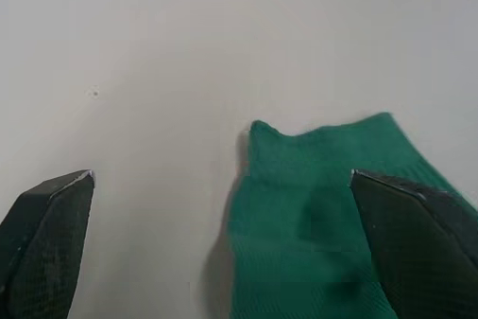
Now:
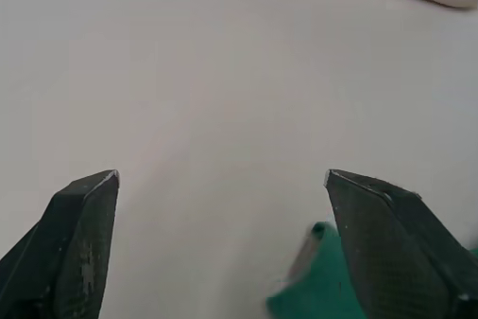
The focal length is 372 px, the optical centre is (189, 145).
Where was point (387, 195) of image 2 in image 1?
on the gripper
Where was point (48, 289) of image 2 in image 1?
on the gripper
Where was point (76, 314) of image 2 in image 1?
on the gripper
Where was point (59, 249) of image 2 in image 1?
on the gripper
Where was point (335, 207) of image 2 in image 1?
on the gripper
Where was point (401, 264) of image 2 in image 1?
on the gripper
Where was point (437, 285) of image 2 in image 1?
on the gripper
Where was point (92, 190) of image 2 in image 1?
on the gripper
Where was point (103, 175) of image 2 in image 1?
on the gripper
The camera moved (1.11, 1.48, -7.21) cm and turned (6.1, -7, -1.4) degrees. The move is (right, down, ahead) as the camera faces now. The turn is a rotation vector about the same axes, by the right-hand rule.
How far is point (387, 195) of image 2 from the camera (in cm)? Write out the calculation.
In image 1: it moves with the camera, so can't triangulate
Depth ≈ 7.4 cm
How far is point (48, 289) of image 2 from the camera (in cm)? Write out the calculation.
In image 1: it moves with the camera, so can't triangulate
Depth ≈ 5.7 cm
